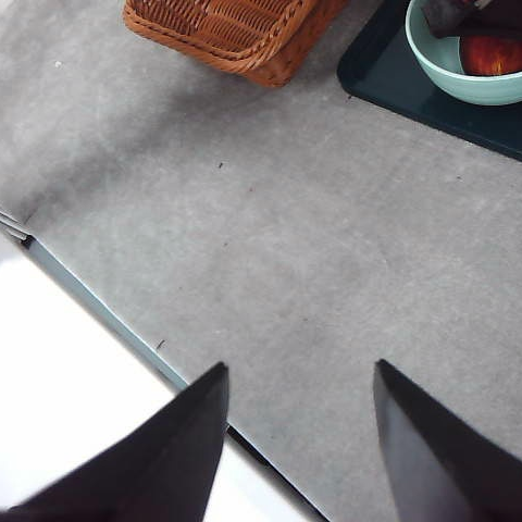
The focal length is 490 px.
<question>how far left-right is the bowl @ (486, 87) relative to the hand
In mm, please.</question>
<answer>right 113</answer>
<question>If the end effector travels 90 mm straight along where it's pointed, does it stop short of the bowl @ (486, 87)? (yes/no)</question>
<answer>Yes</answer>
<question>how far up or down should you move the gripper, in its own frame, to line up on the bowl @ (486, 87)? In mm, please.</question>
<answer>up 61</answer>
